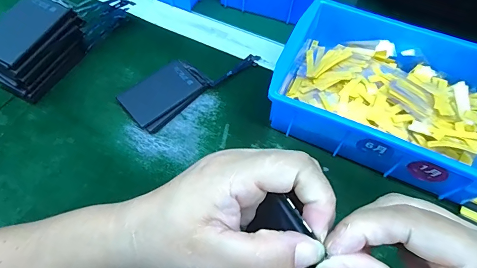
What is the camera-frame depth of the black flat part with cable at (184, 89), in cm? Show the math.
Edge pixels: (142, 129), (252, 55)
Actual span parallel to the image plane ≈ 14.2 cm
Span in pixels = √((252 − 142)² + (129 − 55)²) = 133 px
Focal length ≈ 340 px
Depth = focal length × actual span / span in pixels = 340 × 14.2 / 133 = 36.3 cm
